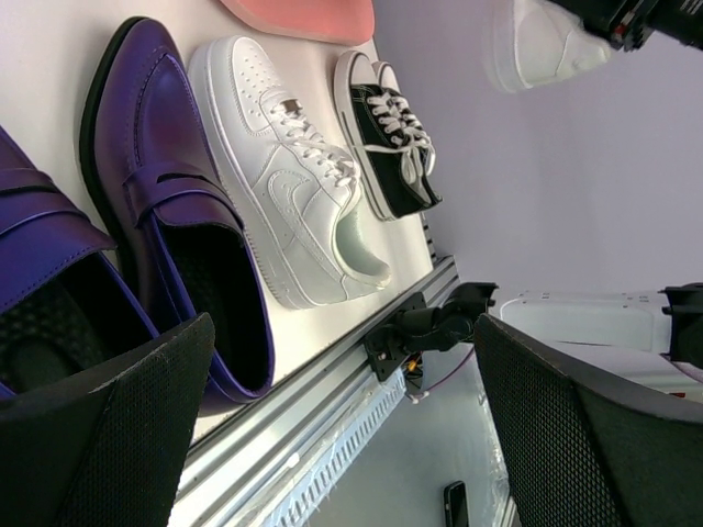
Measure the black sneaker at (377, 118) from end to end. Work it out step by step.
Real span: about 24.8 cm
Opposite edges: (353, 51), (412, 212)
Apparent span = sqrt((412 - 353)^2 + (212 - 51)^2) = 171 px
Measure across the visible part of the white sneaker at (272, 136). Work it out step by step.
Real span: about 26.7 cm
Opposite edges: (231, 39), (343, 300)
Apparent span = sqrt((343 - 231)^2 + (300 - 39)^2) = 284 px
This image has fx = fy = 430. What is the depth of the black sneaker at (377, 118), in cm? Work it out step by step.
Distance = focal length * real span / apparent span = 430 * 24.8 / 171 = 62.4 cm
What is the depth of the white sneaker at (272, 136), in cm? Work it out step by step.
Distance = focal length * real span / apparent span = 430 * 26.7 / 284 = 40.4 cm
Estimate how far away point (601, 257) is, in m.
0.800
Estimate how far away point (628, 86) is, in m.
0.703
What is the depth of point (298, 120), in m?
0.409
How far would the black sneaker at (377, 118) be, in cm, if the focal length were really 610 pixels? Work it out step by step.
Distance = focal length * real span / apparent span = 610 * 24.8 / 171 = 88.5 cm
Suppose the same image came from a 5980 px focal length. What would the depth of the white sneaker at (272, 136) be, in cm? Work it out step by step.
Distance = focal length * real span / apparent span = 5980 * 26.7 / 284 = 562.2 cm
